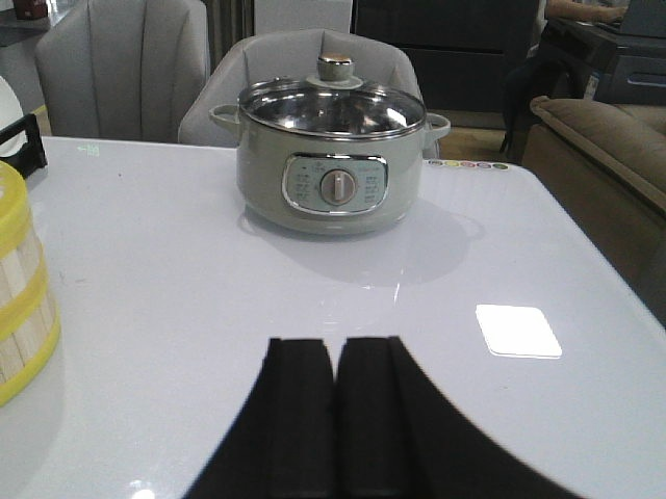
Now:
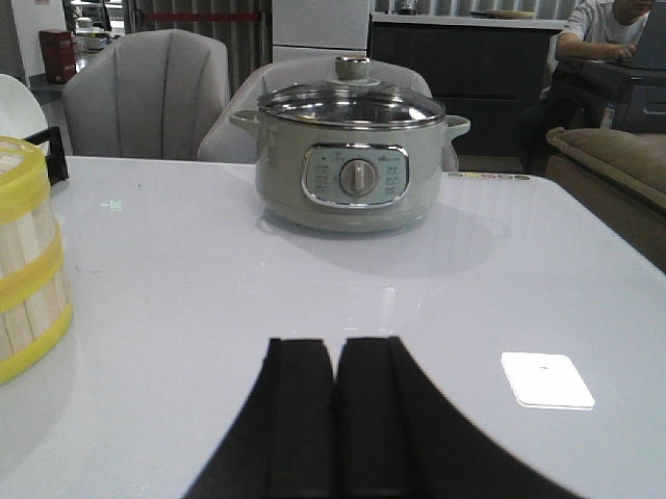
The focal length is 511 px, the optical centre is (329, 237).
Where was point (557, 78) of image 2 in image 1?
[544, 39]
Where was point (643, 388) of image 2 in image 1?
[592, 409]
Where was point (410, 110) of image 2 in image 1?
[392, 112]
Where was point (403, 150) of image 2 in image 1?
[382, 159]
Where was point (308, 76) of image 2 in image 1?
[291, 52]
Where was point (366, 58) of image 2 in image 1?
[349, 53]
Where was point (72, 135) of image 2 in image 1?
[46, 95]
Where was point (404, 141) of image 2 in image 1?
[384, 151]
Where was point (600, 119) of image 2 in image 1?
[584, 87]
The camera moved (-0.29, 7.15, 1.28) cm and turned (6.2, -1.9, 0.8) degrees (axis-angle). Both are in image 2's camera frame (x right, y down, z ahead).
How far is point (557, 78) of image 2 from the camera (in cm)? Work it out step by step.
In image 1: (544, 39)
Lens distortion: small
With the camera's turn undone = (544, 39) rotated by (-6.2, 1.9, -0.8) degrees = (554, 95)
Parallax in y = 95 - 78 = 17 px
Pixels from centre = 95 - 237 = -142 px
Depth = (focal length · move down - pixels from centre · move ahead) / parallax = (511 · 7.15 - (-142) · 1.28) / 17 = (3653.65 - (-181.76)) / 17 = 3835.41 / 17 = 225.6 cm
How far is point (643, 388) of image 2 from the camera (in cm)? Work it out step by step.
In image 1: (592, 409)
Lens distortion: small
With the camera's turn undone = (592, 409) rotated by (-6.2, 1.9, -0.8) degrees = (629, 473)
Parallax in y = 473 - 388 = 85 px
Pixels from centre = 473 - 237 = 236 px
Depth = (focal length · move down - pixels from centre · move ahead) / parallax = (511 · 7.15 - 236 · 1.28) / 85 = (3653.65 - 302.08) / 85 = 3351.57 / 85 = 39.4 cm
